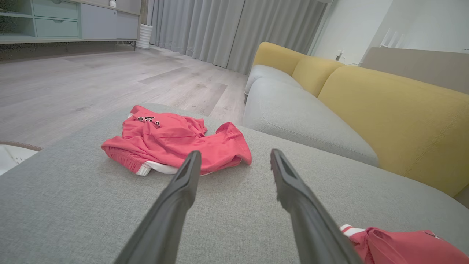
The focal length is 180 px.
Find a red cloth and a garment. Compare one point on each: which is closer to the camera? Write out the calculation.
Red cloth: at (162, 136), depth ≈ 27.6 cm
Garment: at (383, 246), depth ≈ 19.1 cm
Compare the depths: 19.1 < 27.6
Answer: garment
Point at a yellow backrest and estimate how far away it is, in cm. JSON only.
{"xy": [406, 114], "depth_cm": 73.6}
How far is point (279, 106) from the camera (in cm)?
84.9
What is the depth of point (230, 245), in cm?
20.4
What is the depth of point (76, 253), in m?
0.158
